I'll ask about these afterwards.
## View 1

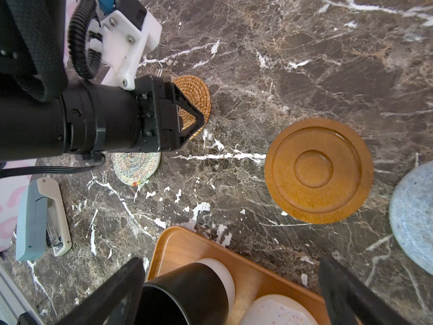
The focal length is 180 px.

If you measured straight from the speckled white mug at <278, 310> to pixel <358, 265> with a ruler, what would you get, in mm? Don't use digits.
Ninety-three millimetres.
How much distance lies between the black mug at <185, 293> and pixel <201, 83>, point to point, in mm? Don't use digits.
Two hundred fifty-five millimetres.
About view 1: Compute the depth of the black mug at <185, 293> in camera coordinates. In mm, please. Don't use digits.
One hundred fifty-seven millimetres.
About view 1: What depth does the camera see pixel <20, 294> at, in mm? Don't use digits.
Four hundred thirty-three millimetres.
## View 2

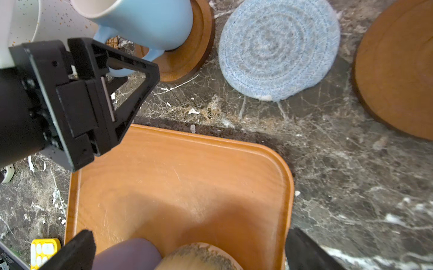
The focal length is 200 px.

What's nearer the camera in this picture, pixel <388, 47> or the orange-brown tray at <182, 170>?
Pixel <388, 47>.
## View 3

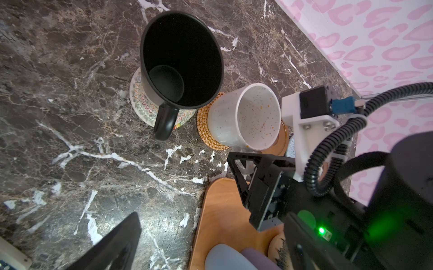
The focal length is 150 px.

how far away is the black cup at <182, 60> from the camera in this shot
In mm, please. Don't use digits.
Two hundred fifteen millimetres.
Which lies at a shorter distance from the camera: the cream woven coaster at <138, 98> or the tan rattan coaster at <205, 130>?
The cream woven coaster.
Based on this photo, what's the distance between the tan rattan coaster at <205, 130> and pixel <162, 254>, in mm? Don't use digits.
Two hundred seven millimetres.
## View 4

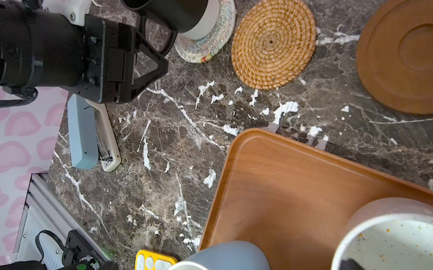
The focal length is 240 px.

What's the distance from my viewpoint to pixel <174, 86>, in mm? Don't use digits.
Three hundred seventy-three millimetres.
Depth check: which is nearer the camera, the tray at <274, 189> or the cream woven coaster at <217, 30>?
The tray.
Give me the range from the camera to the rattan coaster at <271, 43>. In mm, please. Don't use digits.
Two hundred eighty-seven millimetres.
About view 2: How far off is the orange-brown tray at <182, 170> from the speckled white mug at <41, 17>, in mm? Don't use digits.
Two hundred twenty-one millimetres.
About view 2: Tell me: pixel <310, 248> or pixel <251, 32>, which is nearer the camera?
Pixel <310, 248>.
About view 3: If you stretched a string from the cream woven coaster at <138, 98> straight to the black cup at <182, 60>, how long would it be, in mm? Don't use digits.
Eighty-two millimetres.
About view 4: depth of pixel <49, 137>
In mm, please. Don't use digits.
Six hundred seven millimetres.
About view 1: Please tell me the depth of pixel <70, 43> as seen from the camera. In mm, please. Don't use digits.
One hundred thirty-five millimetres.
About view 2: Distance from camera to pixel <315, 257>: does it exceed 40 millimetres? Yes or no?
Yes.
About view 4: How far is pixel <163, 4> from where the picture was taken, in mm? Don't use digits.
Two hundred sixty-one millimetres.
